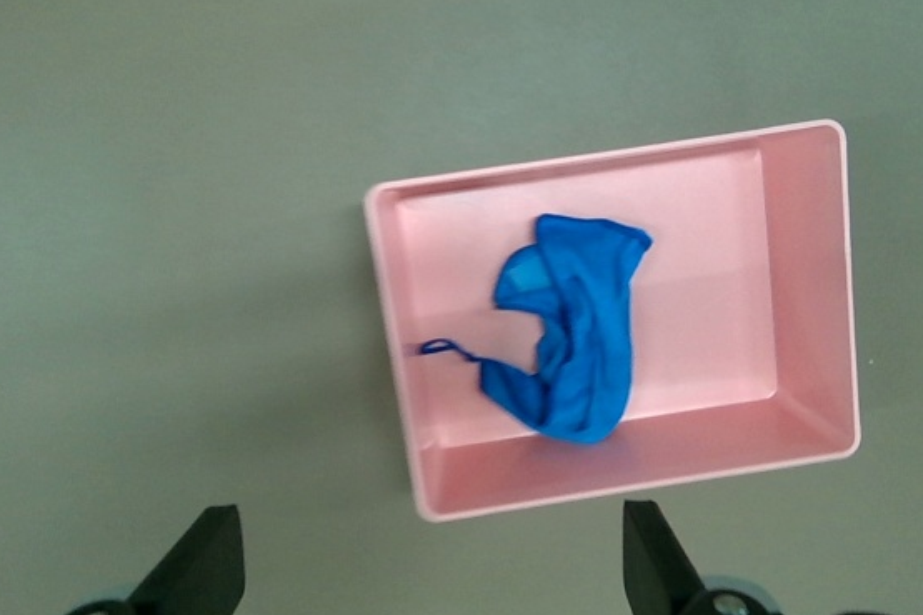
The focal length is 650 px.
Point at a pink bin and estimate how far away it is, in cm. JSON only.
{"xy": [743, 389], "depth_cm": 55.5}
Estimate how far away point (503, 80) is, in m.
0.509
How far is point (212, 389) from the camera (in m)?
0.542
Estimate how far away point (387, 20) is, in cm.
49.9
